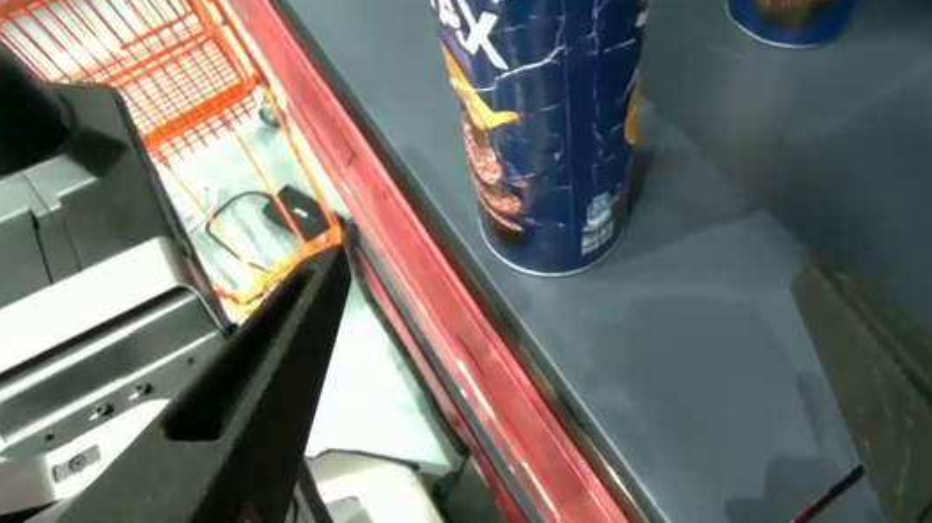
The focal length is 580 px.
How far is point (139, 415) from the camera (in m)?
0.366
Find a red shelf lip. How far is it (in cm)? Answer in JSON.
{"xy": [582, 515], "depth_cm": 22.7}
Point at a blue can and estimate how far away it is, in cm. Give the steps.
Position in the image: (791, 2)
Endpoints: (729, 7), (853, 7)
Apparent span = 853 - 729 = 124 px
Physical span: about 6.1 cm
Depth = focal length * physical span / apparent span = 580 * 6.1 / 124 = 28.5 cm
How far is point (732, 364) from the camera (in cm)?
23.4
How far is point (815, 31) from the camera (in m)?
0.302
